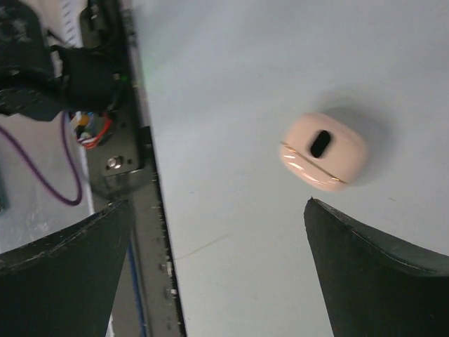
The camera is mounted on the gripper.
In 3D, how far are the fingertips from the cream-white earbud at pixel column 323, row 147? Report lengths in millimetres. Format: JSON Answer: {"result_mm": 86}
